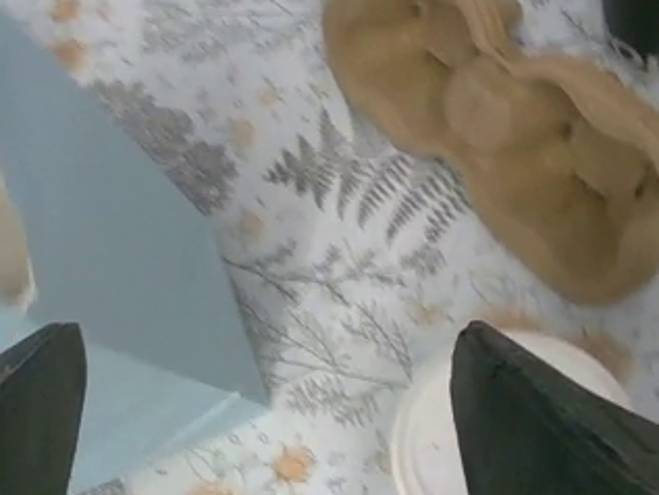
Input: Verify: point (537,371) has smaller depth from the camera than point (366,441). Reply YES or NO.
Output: YES
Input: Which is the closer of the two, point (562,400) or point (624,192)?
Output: Point (562,400)
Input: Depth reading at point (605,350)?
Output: 443 mm
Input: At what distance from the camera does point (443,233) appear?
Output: 479 mm
